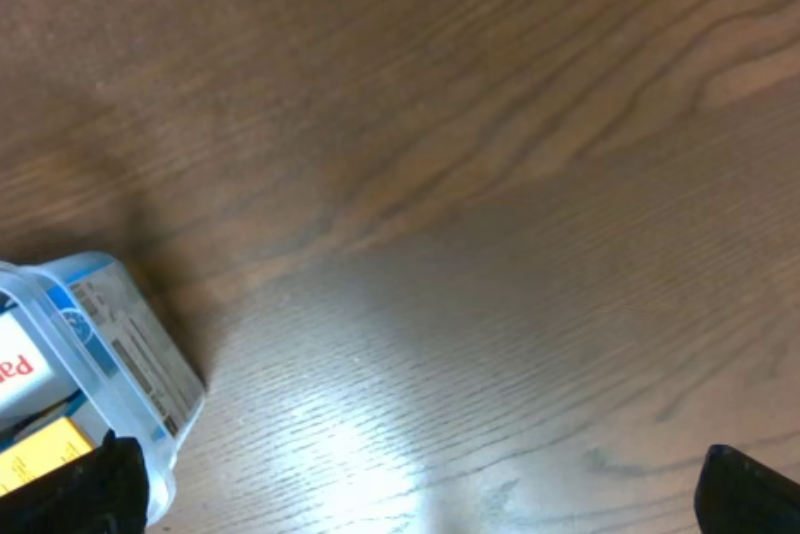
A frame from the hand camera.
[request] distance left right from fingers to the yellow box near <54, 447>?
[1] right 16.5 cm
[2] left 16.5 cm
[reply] [2]
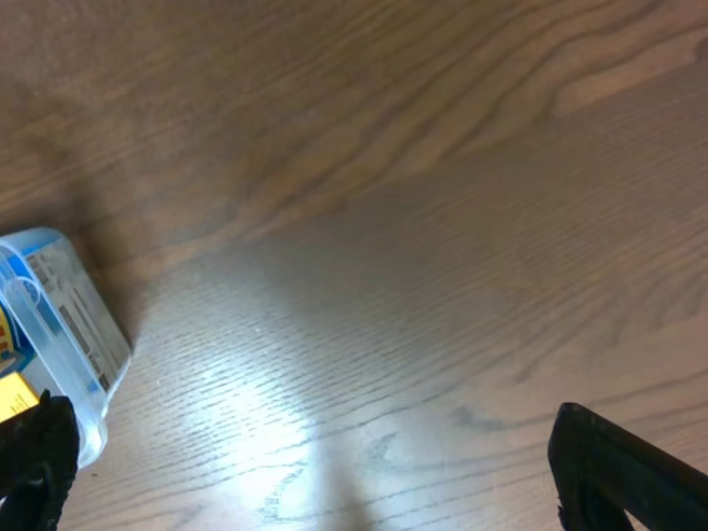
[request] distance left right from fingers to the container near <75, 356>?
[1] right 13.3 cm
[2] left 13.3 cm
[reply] [2]
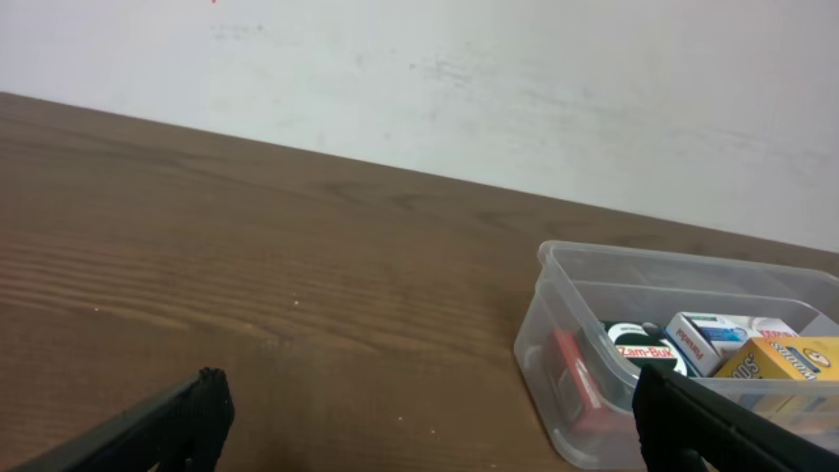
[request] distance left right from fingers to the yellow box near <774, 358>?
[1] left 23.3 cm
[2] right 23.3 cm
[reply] [2]
